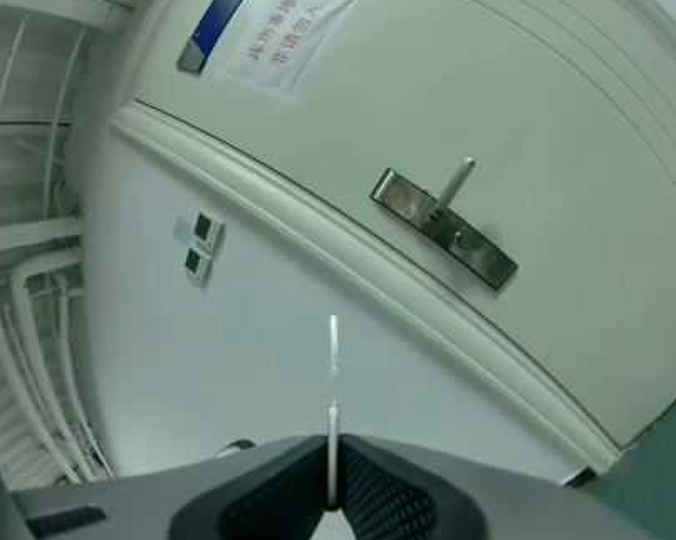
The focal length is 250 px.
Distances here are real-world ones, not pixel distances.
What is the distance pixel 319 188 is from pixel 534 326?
0.54 meters

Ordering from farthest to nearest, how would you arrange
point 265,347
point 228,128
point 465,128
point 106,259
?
1. point 106,259
2. point 265,347
3. point 228,128
4. point 465,128

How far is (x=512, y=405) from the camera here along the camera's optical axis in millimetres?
495

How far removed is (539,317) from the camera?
0.45 meters

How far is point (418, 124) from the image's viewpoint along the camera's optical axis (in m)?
0.45

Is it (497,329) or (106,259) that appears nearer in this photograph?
(497,329)

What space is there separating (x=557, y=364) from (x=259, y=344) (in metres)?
0.76

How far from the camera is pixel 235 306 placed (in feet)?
2.11

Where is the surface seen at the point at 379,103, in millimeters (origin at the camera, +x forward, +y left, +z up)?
(456, -79, 324)

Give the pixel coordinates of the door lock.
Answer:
(447, 230)

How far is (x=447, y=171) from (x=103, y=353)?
1565 mm

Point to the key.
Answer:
(334, 336)

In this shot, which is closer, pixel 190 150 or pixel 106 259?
pixel 190 150

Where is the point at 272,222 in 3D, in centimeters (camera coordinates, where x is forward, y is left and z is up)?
(54.1, 14.0, 10.5)

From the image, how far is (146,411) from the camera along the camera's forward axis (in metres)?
0.94

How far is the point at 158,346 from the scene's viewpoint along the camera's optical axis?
779 millimetres

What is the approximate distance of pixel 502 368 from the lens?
0.48 meters

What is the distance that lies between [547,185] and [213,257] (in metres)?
0.77

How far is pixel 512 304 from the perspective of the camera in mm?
466
